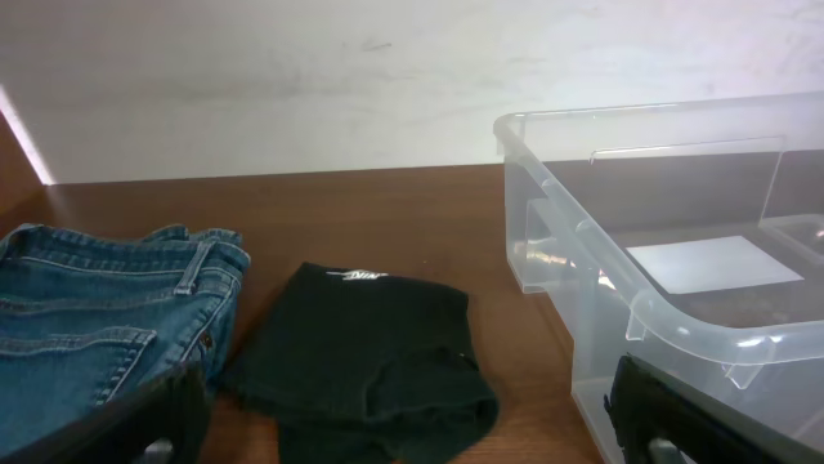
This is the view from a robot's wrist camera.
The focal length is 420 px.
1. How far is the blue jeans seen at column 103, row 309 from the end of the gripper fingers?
13.2in in a straight line.
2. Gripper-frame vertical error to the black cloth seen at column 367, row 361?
Move the gripper 4.9in down.
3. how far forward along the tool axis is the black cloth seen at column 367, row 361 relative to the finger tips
Approx. 5.5in.
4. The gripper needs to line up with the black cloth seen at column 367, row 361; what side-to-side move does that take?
1.2in to the left.
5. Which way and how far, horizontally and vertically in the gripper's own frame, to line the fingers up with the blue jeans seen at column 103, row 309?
It's 9.6in to the left and 4.9in down in the gripper's frame.
